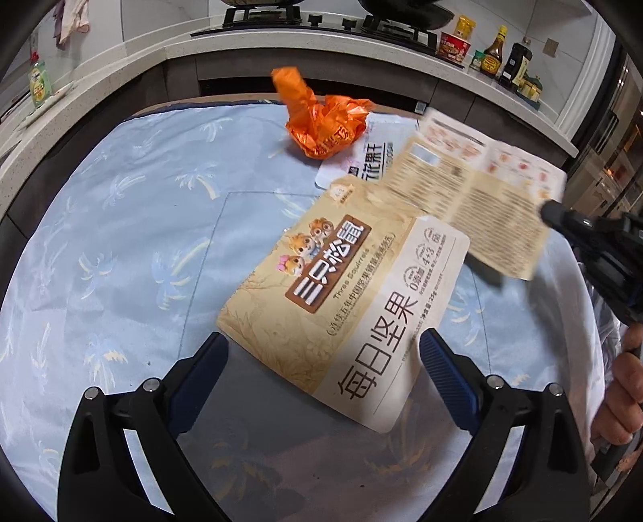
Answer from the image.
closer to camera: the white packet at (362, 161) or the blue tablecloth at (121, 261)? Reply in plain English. In the depth comparison of the white packet at (362, 161) and the blue tablecloth at (121, 261), the closer one is the blue tablecloth.
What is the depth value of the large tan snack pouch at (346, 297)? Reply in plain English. The camera is separated from the large tan snack pouch at (346, 297) by 135 mm.
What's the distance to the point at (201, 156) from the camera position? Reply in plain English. Along the camera's viewing axis, the point at (201, 156) is 198 mm out.
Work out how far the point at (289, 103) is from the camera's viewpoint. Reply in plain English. In this image, the depth of the point at (289, 103) is roughly 161 mm.
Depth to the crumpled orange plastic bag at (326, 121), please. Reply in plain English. The camera is separated from the crumpled orange plastic bag at (326, 121) by 164 mm.
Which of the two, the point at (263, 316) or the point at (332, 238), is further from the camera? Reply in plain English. Of the point at (263, 316) and the point at (332, 238), the one with the larger depth is the point at (332, 238).
